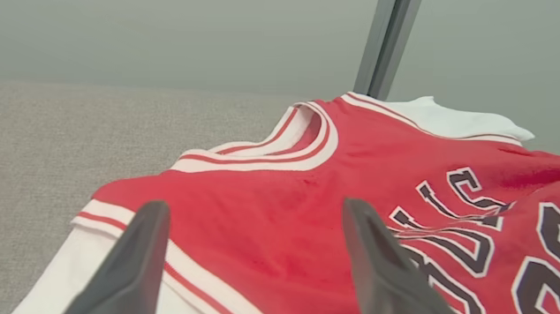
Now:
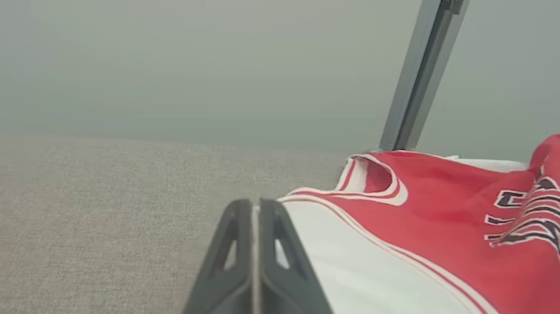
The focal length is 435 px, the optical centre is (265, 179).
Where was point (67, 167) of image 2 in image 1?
[35, 106]
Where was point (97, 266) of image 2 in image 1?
[70, 192]
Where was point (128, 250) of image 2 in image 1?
[101, 178]
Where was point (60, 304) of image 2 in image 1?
[34, 225]
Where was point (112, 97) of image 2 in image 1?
[80, 49]
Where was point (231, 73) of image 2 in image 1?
[202, 24]
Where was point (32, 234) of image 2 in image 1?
[2, 164]
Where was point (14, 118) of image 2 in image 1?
out of view
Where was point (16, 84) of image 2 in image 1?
out of view
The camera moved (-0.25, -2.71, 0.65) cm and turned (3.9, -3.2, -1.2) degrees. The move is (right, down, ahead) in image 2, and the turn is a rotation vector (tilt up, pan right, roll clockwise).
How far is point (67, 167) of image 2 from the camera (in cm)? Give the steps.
Match in image 1: (35, 106)
Lens distortion: small
With the camera's turn undone = (35, 106) rotated by (-3.9, 3.2, 1.2) degrees = (68, 133)
Disparity in y = 133 - 167 = -34 px
Pixels from centre = 133 - 179 = -46 px
Depth = (focal length · move down - pixels from centre · move ahead) / disparity = (435 · (-2.71) - (-46) · 0.65) / (-34) = (-1178.85 - (-29.9)) / (-34) = -1148.95 / (-34) = 33.8 cm
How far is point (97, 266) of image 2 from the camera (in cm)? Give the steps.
Match in image 1: (70, 192)
Lens distortion: small
With the camera's turn undone = (70, 192) rotated by (-3.9, 3.2, 1.2) degrees = (97, 217)
Disparity in y = 217 - 266 = -49 px
Pixels from centre = 217 - 179 = 38 px
Depth = (focal length · move down - pixels from centre · move ahead) / disparity = (435 · (-2.71) - 38 · 0.65) / (-49) = (-1178.85 - 24.7) / (-49) = -1203.55 / (-49) = 24.6 cm
